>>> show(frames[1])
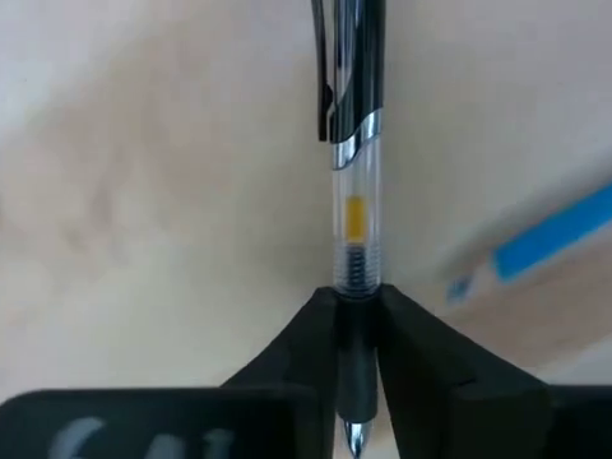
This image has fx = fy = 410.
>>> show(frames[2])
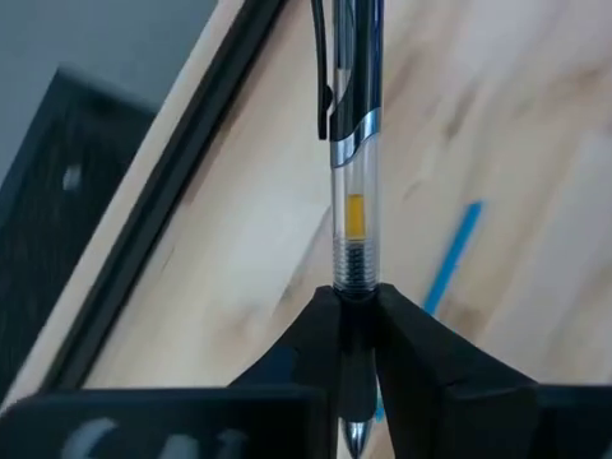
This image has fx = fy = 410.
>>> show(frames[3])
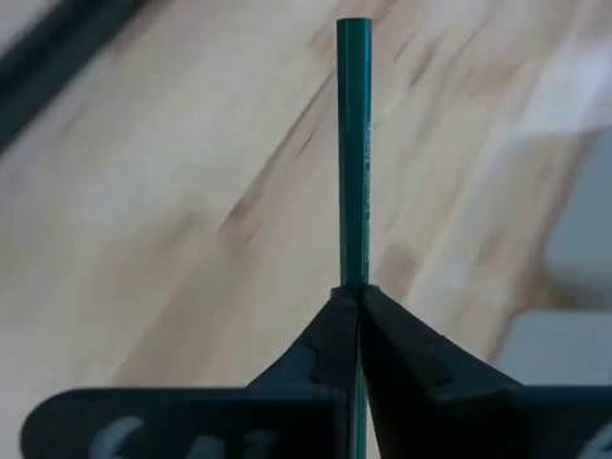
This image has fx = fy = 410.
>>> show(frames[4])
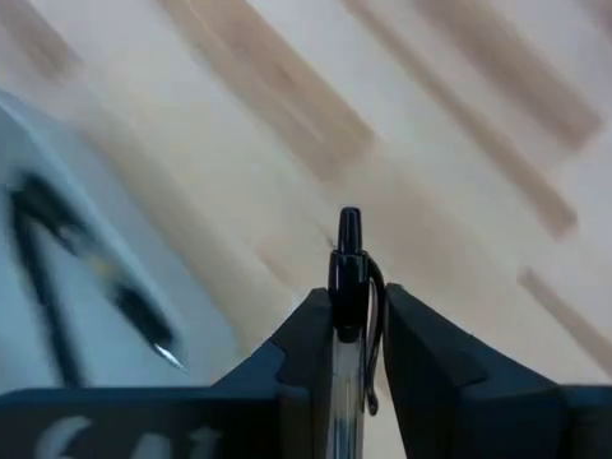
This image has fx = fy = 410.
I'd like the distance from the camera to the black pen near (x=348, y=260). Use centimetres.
10.1 centimetres.
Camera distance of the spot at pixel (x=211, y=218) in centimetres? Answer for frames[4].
21.2 centimetres.
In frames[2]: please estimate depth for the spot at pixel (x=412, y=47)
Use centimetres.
28.7 centimetres.
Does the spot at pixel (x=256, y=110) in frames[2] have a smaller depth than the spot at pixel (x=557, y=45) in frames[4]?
No.
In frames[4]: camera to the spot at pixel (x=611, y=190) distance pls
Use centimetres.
18.9 centimetres.
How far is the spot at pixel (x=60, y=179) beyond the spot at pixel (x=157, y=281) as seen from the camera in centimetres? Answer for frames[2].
29.9 centimetres.
